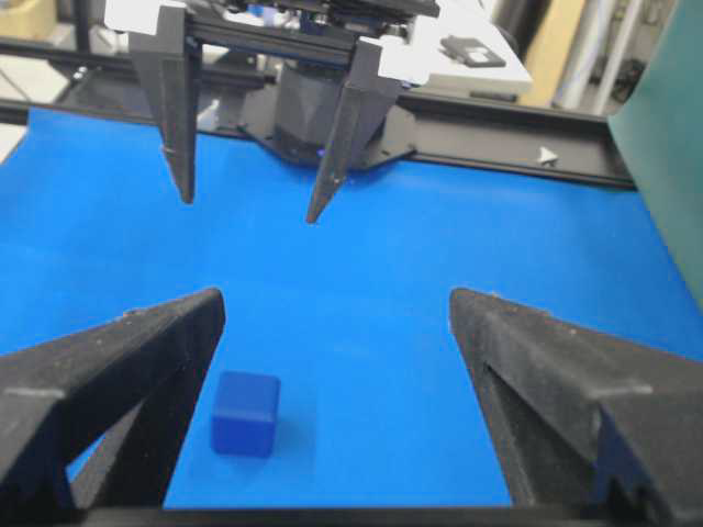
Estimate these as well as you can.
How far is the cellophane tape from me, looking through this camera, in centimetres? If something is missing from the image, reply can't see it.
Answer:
can't see it
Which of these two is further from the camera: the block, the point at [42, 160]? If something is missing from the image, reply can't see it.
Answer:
The point at [42, 160]
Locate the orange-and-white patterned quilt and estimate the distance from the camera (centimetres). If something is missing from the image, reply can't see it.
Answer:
can't see it
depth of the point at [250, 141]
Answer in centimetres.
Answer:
79.1 cm
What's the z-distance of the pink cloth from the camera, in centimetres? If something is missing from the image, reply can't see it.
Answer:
can't see it
